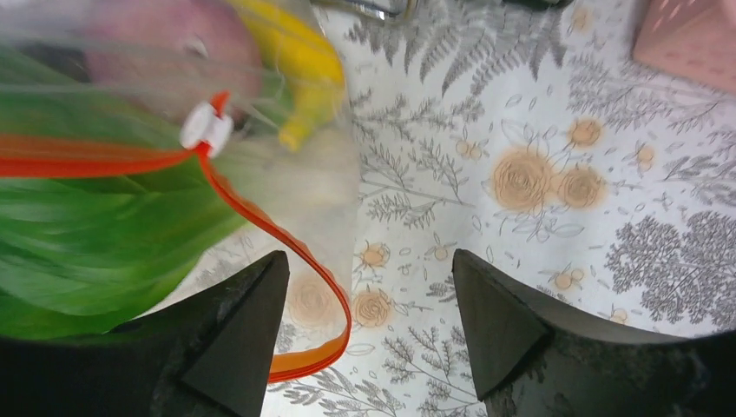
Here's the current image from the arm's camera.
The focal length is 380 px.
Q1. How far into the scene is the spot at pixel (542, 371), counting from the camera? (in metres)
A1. 0.072 metres.

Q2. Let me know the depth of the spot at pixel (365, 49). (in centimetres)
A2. 27.0 centimetres.

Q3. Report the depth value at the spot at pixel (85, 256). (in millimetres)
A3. 122 millimetres.

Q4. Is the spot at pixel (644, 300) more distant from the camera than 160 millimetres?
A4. Yes.

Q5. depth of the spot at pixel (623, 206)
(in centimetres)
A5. 26.4 centimetres.

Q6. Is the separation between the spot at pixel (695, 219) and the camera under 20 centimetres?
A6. No.

